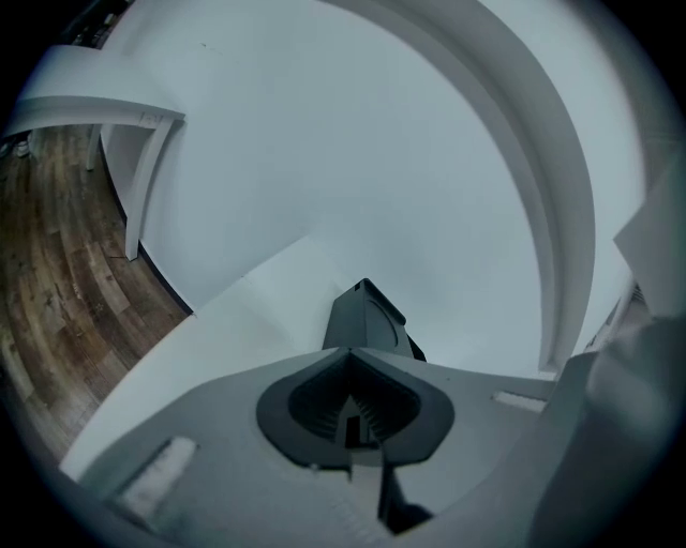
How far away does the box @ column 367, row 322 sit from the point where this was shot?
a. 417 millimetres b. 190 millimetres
b
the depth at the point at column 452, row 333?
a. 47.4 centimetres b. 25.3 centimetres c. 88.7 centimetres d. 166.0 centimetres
a
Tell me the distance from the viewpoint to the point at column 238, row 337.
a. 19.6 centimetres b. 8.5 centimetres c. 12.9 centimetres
c
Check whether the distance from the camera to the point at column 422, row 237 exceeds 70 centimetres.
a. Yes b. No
b
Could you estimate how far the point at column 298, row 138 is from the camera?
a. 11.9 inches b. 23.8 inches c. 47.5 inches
a
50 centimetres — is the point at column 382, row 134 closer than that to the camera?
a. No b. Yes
b
